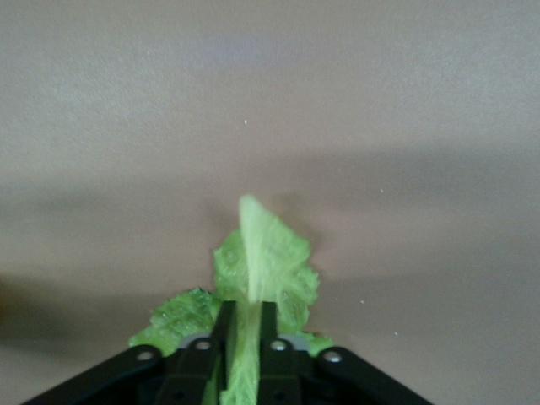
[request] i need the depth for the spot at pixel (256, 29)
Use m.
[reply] ~0.156 m
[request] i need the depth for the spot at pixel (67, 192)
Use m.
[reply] ~0.174 m
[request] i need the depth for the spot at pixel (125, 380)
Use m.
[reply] ~0.099 m
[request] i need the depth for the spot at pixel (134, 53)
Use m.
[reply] ~0.159 m
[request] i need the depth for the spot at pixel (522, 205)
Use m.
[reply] ~0.174 m
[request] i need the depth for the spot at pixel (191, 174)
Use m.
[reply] ~0.171 m
